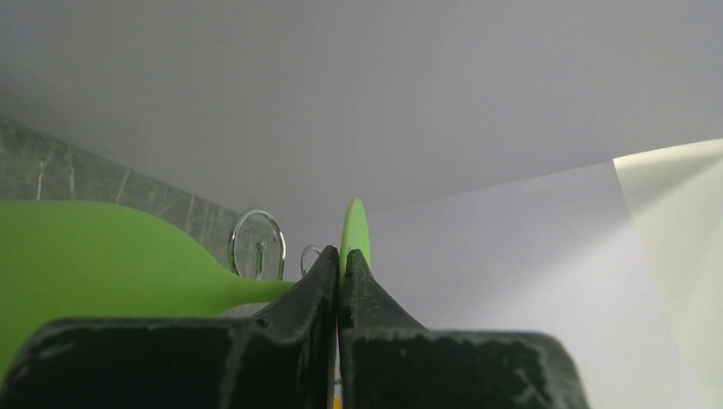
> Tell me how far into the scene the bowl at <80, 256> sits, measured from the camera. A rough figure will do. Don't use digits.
one hundred thirty-three millimetres
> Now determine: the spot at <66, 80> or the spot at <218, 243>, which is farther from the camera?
the spot at <218, 243>
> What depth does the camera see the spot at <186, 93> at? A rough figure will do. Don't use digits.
four hundred twenty-nine millimetres
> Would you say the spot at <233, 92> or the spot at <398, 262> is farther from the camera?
the spot at <398, 262>
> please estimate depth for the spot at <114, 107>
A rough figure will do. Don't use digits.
four hundred twenty-nine millimetres
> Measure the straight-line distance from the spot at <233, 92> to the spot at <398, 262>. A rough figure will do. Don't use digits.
six hundred thirty-six millimetres
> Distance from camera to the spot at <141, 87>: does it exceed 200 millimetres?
yes
